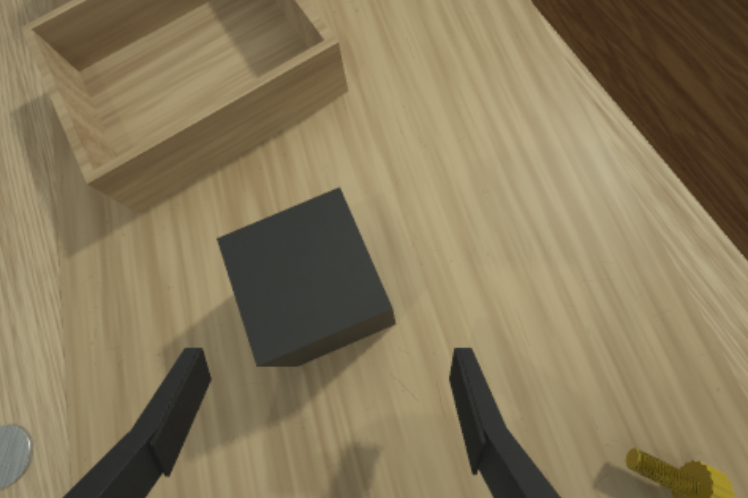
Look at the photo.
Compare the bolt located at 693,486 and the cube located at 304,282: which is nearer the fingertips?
The cube.

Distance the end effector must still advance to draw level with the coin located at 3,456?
Approx. 1.4cm.

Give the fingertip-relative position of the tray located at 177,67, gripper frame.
9.2cm to the left, 7.4cm up and 15.2cm forward.

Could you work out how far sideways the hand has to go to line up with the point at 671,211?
15.0cm to the right.

